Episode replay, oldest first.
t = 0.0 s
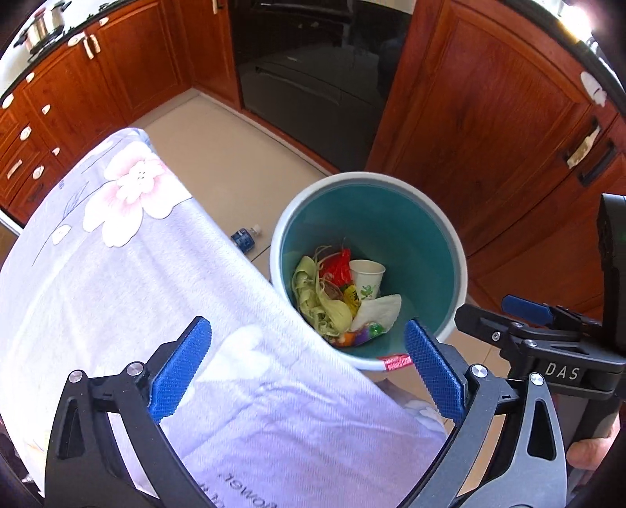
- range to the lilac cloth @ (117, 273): 17.4 centimetres
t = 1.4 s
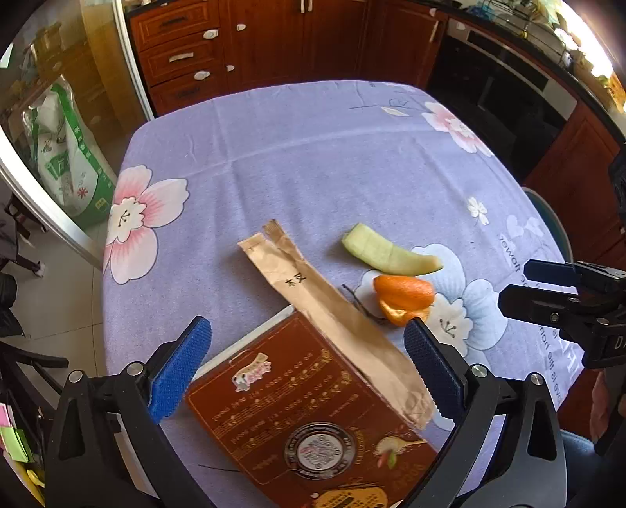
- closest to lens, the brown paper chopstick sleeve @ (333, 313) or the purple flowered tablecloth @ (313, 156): the brown paper chopstick sleeve
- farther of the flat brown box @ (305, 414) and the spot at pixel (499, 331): the spot at pixel (499, 331)
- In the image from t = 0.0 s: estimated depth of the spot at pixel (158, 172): 22.1 centimetres
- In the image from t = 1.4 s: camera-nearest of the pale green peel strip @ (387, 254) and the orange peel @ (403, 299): the orange peel
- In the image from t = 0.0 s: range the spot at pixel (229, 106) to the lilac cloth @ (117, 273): 99.7 centimetres
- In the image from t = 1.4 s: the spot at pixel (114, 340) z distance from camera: 14.9 centimetres
